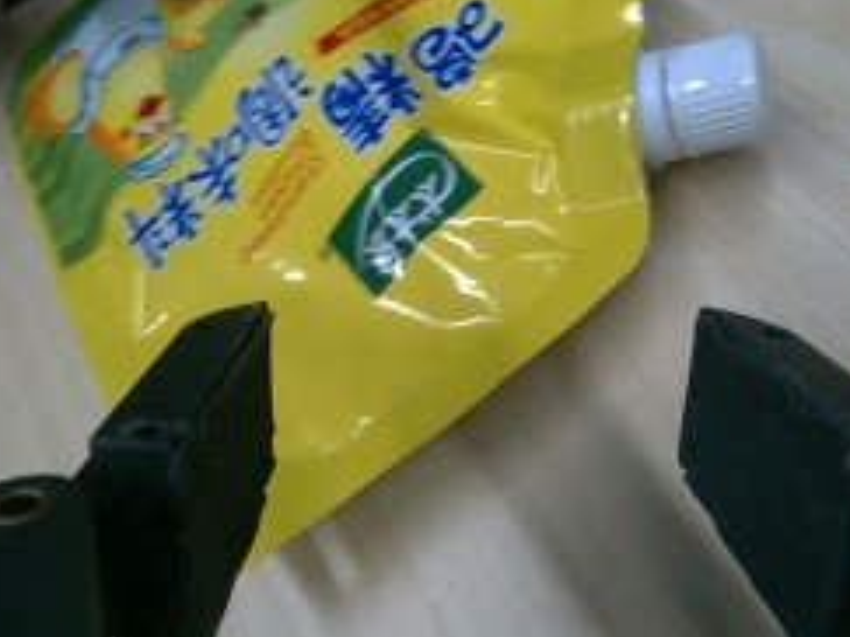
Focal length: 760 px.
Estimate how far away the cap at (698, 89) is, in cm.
14.1
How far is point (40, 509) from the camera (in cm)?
6.6
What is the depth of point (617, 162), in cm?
14.1
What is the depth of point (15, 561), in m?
0.060
